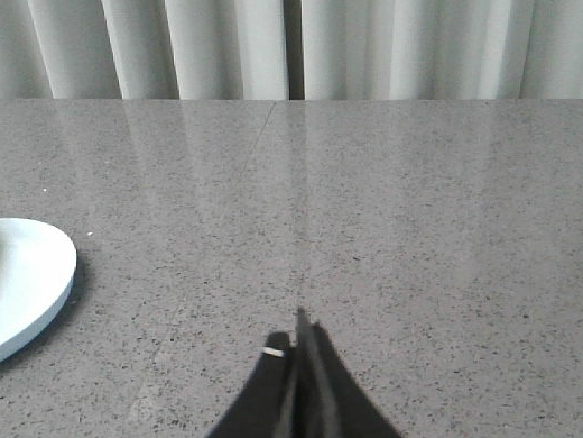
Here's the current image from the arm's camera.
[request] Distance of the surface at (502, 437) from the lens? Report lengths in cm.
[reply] around 29.1 centimetres
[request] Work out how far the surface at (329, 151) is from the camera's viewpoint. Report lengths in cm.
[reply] around 60.4 centimetres
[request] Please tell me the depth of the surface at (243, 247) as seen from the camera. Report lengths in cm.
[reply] around 45.1 centimetres
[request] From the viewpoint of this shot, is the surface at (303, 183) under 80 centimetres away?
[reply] yes
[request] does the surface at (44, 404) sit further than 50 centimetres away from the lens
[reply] no
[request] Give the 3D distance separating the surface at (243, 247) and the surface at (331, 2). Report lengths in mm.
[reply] around 385 millimetres
